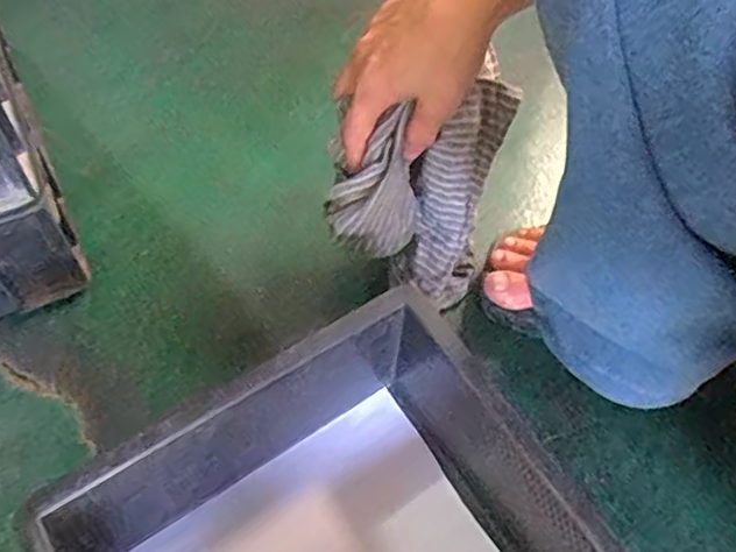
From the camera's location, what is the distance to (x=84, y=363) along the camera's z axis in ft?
1.735

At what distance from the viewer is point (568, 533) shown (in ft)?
1.552

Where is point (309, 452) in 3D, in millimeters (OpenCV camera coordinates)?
(-40, 121, 473)

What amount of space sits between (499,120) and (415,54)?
91 mm

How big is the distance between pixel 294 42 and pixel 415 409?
694 mm

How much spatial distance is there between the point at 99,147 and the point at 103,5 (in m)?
0.259

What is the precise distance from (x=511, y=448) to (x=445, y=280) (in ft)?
0.433

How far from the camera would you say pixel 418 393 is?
50.6 centimetres

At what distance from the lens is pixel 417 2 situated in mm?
382

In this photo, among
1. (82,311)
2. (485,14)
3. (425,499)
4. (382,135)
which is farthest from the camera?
(82,311)

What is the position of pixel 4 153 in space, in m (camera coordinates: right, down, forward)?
(-0.212, -0.072, 0.405)

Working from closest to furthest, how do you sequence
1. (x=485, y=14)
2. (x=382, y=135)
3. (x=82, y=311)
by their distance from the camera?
(x=485, y=14)
(x=382, y=135)
(x=82, y=311)

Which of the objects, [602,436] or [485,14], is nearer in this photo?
[485,14]

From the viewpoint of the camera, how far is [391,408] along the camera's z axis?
491 millimetres

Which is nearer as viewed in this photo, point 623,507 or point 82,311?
point 623,507

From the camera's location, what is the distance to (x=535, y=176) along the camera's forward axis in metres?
0.703

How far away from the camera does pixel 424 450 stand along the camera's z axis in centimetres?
47.9

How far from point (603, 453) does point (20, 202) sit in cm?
42.9

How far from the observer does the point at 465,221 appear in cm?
48.9

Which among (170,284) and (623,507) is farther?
(170,284)

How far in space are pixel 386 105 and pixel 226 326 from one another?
0.246 metres

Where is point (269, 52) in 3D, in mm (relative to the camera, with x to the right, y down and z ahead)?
(-141, -321, 991)

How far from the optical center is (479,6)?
36.4 centimetres
